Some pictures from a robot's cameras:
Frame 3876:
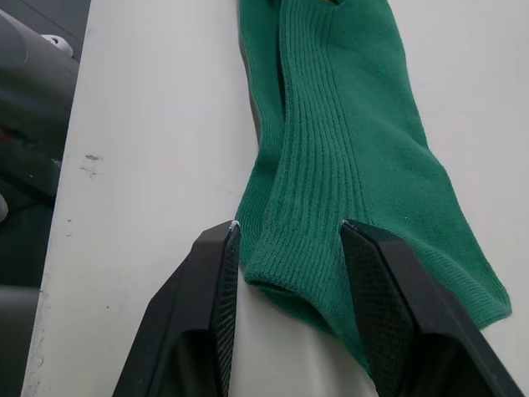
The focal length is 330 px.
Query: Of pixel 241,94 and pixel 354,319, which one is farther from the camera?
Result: pixel 241,94
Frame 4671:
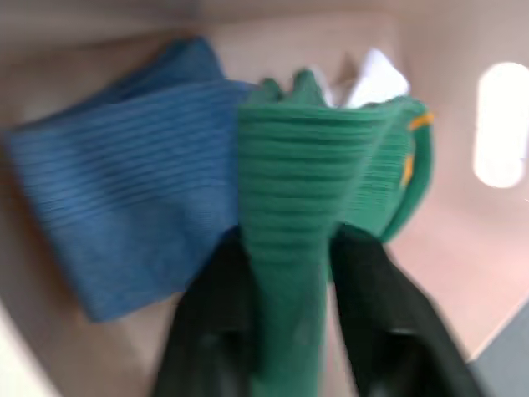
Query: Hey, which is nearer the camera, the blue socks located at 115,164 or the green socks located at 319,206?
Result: the green socks
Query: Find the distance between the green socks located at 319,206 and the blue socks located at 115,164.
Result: about 3.1 inches
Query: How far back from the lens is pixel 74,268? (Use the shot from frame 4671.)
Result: about 4.4 inches
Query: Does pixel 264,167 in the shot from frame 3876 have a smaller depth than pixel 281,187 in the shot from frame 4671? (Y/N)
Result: N
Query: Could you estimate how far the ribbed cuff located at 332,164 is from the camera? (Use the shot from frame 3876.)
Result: about 4.8 inches
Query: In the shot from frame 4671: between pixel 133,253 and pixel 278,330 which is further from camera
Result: pixel 133,253
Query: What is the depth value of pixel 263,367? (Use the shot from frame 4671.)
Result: about 2.9 inches
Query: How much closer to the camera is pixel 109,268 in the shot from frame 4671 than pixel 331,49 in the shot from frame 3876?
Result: 1.3 inches
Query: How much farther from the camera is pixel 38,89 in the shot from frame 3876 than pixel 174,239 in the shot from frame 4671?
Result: 6.4 inches
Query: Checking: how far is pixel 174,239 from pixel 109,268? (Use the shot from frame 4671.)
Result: about 1.0 inches
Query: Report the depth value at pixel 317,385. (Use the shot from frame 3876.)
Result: about 4.1 inches
